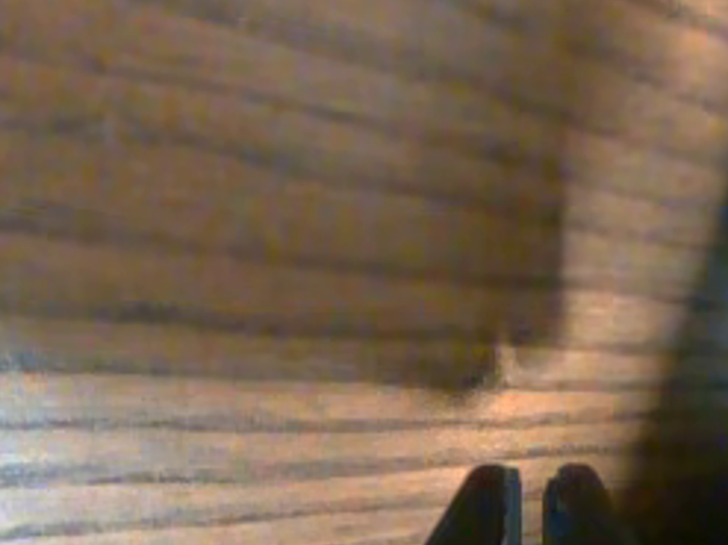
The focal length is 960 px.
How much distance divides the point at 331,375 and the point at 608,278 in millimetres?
35

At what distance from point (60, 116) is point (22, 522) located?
3.8cm

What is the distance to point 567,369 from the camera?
0.377 ft

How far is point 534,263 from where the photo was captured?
0.334ft

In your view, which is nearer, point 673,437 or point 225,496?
point 225,496

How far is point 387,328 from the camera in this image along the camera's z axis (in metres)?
0.097

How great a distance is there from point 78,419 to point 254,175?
26 mm

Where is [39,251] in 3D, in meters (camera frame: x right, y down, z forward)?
(-0.024, -0.002, 0.076)

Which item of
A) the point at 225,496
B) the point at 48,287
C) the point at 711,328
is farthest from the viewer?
the point at 711,328

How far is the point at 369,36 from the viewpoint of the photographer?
0.077 meters

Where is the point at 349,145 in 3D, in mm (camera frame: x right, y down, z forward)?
(-1, -11, 83)

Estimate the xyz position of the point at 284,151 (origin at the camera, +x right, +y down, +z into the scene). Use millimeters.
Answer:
(-6, -10, 80)

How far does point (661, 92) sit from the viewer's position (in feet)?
0.315

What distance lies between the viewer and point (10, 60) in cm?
6.7

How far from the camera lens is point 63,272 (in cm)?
7.8

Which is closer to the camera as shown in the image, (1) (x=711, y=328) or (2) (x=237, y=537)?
(2) (x=237, y=537)

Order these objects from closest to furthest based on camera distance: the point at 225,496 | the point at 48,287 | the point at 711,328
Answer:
the point at 48,287 → the point at 225,496 → the point at 711,328

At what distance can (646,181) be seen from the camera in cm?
10.2

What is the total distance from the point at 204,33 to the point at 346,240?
0.024 meters

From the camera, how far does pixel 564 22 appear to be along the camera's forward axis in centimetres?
8.5

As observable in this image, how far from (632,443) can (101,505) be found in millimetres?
71

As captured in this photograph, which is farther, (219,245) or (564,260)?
(564,260)

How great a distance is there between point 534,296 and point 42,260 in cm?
5.1
